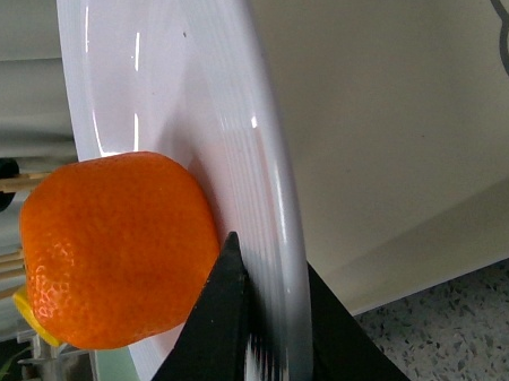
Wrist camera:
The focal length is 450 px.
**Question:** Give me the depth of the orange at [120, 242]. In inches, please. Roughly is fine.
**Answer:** It's about 5in away.

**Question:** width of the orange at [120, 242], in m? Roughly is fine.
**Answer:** The orange at [120, 242]: about 0.06m.

